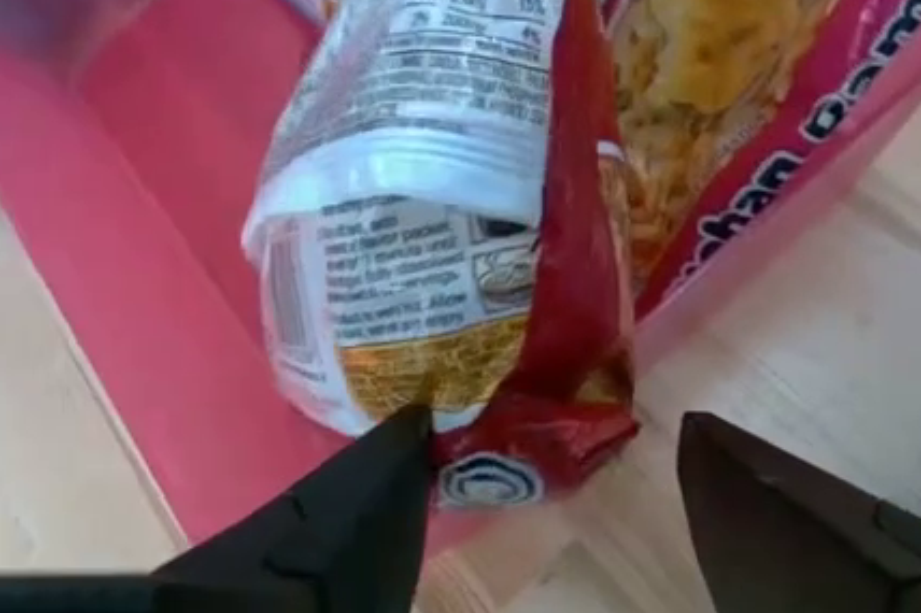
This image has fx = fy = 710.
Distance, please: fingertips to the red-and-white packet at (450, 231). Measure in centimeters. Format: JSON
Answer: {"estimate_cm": 3.7}
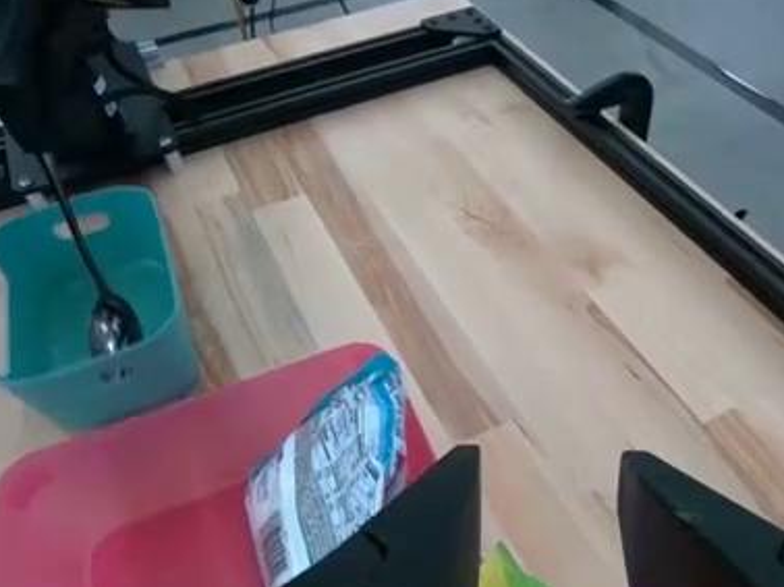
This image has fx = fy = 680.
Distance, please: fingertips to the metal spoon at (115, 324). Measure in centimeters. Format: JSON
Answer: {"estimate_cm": 38.7}
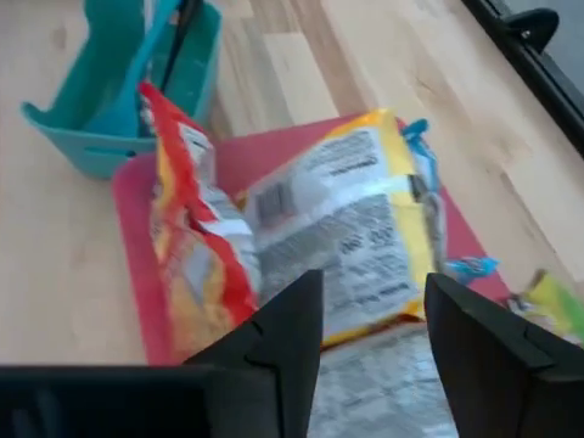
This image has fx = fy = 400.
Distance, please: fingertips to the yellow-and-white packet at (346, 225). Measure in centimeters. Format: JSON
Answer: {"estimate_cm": 8.7}
